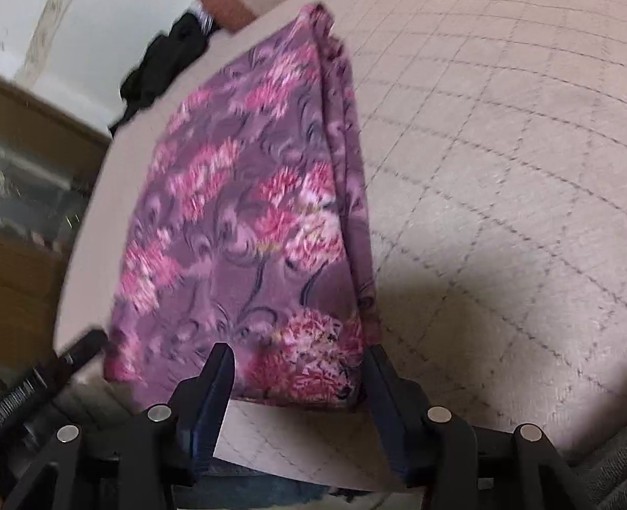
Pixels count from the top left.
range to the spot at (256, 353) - 14.1 centimetres
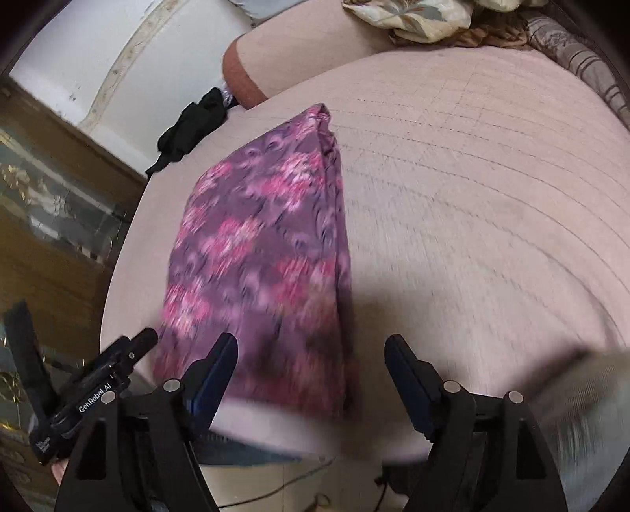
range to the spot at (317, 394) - 13.7 centimetres
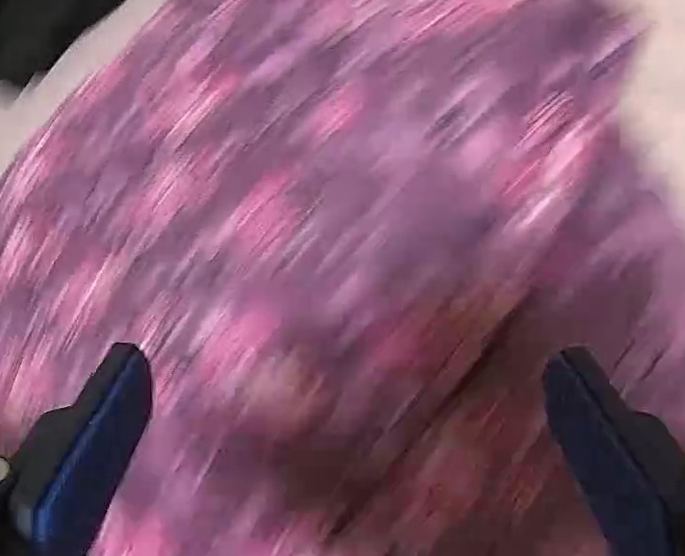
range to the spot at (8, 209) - 40.7 centimetres
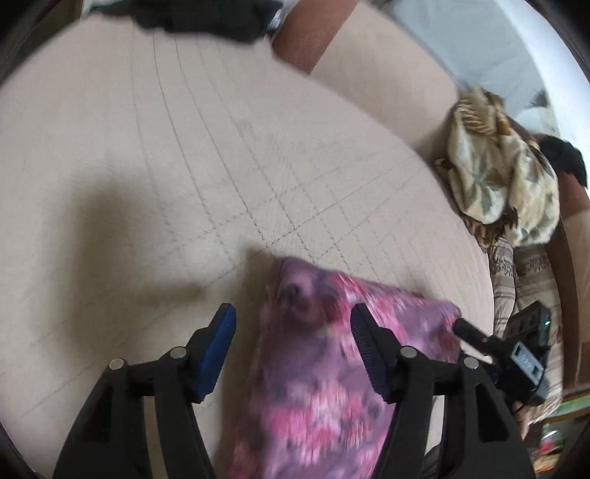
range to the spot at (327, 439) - 10.3 centimetres
